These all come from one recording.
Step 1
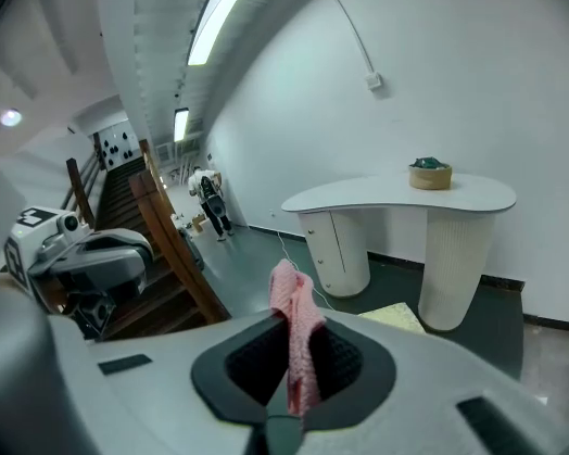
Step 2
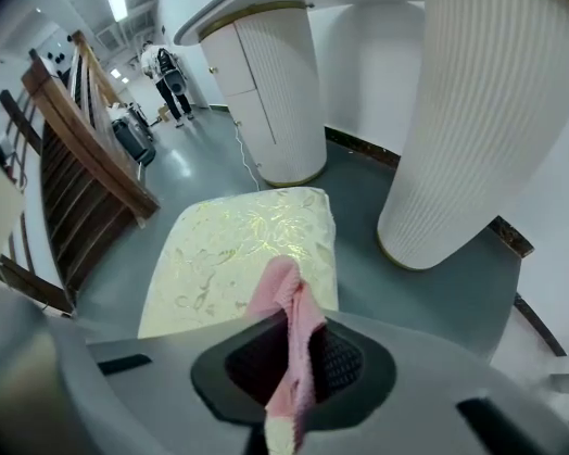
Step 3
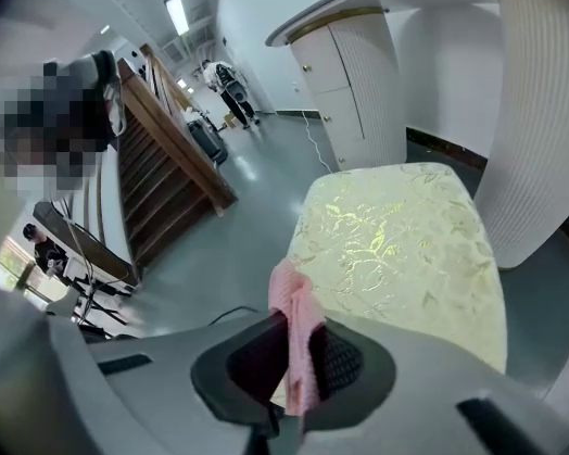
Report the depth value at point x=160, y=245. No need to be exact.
Approximately 56 inches
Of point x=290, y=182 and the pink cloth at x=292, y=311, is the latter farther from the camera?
No
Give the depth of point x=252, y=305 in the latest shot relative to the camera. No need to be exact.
Approximately 27 inches
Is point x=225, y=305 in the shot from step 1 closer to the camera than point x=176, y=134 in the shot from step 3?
No
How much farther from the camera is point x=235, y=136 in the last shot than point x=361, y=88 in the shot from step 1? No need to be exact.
89 inches
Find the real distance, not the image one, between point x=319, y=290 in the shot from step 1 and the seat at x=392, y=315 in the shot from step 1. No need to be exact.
Approximately 33 inches
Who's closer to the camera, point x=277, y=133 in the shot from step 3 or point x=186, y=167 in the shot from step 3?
Point x=186, y=167 in the shot from step 3
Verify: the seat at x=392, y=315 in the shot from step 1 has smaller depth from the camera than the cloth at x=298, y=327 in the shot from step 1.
No
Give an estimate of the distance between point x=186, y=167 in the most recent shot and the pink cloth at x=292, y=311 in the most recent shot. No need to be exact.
Approximately 49 inches
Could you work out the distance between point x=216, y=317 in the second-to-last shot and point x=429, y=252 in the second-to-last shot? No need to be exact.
Approximately 20 inches
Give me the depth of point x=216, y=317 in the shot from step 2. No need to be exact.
Approximately 6 inches
